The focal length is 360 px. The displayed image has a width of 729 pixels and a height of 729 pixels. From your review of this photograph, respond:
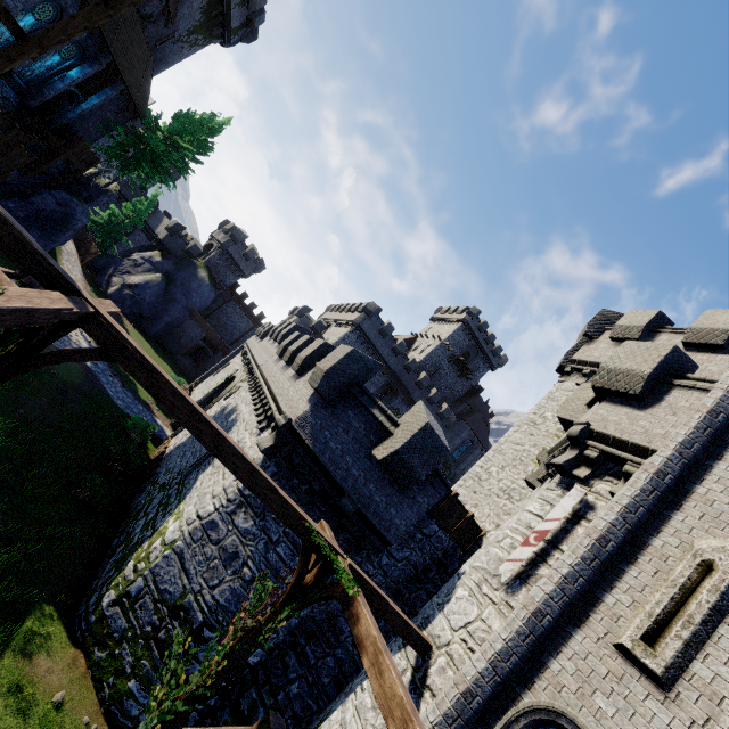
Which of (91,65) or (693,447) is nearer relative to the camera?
(693,447)

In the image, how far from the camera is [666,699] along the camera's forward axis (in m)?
5.57

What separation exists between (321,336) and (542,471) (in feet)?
130

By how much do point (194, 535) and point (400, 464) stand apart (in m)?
6.79

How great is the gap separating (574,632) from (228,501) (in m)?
9.52

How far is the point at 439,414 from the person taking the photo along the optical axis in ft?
169

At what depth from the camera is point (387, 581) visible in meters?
12.6

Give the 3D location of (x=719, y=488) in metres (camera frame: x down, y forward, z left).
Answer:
(2.49, 7.34, -7.15)

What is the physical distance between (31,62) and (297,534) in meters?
28.5

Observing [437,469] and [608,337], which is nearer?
[437,469]

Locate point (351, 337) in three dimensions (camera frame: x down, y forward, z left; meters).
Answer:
(-3.39, 46.22, 1.66)

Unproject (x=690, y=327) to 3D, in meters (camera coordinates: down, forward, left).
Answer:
(-1.47, 14.44, -12.93)

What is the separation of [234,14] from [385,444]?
3983 cm

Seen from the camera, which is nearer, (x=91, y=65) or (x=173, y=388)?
(x=173, y=388)

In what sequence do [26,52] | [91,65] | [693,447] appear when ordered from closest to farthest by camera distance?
1. [693,447]
2. [26,52]
3. [91,65]

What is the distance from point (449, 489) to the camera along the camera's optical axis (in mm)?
12938

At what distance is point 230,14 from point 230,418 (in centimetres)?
3460

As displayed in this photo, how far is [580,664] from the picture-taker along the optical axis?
21.3ft

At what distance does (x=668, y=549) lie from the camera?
7047 millimetres

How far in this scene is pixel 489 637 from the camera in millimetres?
7363

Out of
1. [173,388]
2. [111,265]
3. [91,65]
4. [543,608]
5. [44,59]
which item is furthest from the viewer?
[111,265]

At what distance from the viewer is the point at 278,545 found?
1074 centimetres

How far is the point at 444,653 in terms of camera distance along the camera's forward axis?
798cm
